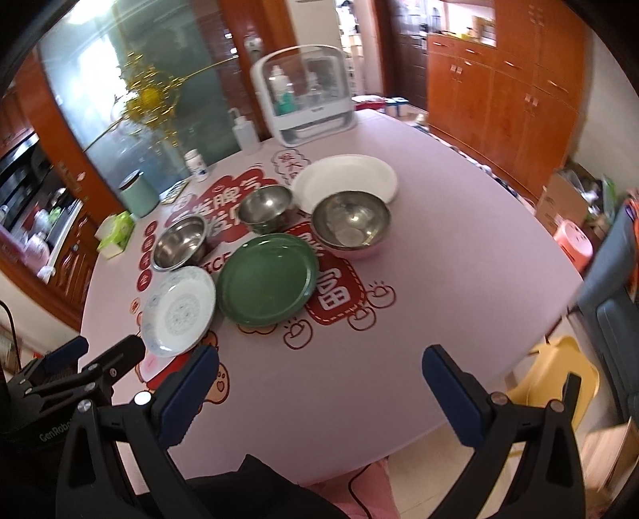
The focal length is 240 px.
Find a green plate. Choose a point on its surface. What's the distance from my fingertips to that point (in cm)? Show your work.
Where the fingertips would meet: pixel (322, 342), depth ≈ 12.9 cm
Green plate: pixel (267, 280), depth ≈ 39.6 cm
Ahead = object depth - fingertip depth = 39.6 - 12.9 = 26.7 cm
Right of the fingertips ≈ -8.9 cm
Down from the fingertips ≈ -2.8 cm
Distance = √(ahead² + right² + down²) = √(26.7² + (-8.9)² + (-2.8)²) = 28.3 cm
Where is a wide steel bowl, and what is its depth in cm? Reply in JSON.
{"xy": [183, 244], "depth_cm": 48.7}
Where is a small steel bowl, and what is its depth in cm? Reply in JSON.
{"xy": [349, 222], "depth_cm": 38.6}
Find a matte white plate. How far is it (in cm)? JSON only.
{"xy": [178, 312], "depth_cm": 39.0}
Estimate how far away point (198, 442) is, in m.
0.27
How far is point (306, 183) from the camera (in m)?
0.53
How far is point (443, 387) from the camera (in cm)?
8.6
